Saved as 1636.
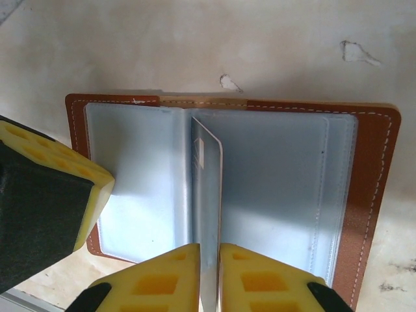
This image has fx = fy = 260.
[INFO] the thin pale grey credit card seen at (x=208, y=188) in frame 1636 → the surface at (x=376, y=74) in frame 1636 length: 8.4 cm
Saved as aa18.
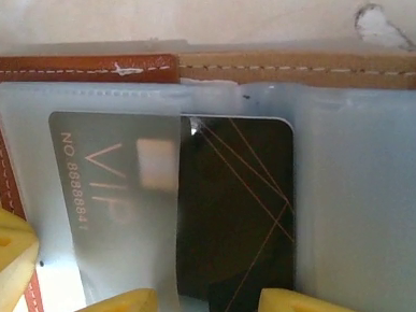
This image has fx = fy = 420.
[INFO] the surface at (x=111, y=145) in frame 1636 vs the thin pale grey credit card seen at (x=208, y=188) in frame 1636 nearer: the thin pale grey credit card seen at (x=208, y=188) in frame 1636
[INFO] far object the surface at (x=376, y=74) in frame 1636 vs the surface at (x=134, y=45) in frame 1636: the surface at (x=134, y=45) in frame 1636
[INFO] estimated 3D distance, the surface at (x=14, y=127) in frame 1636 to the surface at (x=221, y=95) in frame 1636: 9.4 cm
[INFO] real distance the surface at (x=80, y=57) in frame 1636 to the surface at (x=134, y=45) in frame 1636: 3.4 cm
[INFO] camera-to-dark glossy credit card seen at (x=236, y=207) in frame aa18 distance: 8.5 cm
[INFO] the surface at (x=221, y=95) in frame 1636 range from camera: 12.0 cm
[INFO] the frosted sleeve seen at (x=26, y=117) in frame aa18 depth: 10.1 cm
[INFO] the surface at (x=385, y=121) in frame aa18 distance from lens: 6.9 cm
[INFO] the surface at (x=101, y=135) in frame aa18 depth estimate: 9.3 cm
